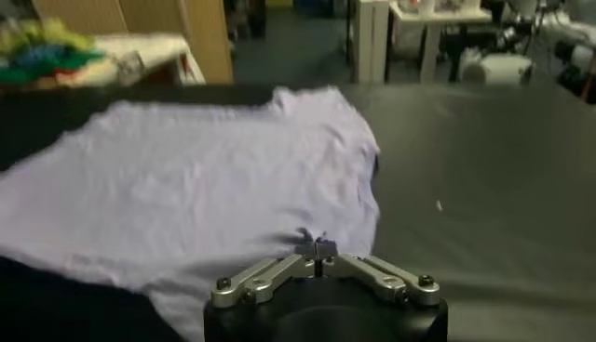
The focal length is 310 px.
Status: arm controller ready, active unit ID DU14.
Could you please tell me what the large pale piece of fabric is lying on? It is lying on a dark table-like surface.
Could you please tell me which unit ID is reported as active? DU14
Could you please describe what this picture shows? A robot gripper is at the edge of a dark table with a pale lavender garment spread out on it, and a cluttered room is visible behind.
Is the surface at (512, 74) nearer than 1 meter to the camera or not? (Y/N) N
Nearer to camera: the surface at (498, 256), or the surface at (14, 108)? surface at (498, 256)
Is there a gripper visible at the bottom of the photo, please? Yes, a gripper is visible there.
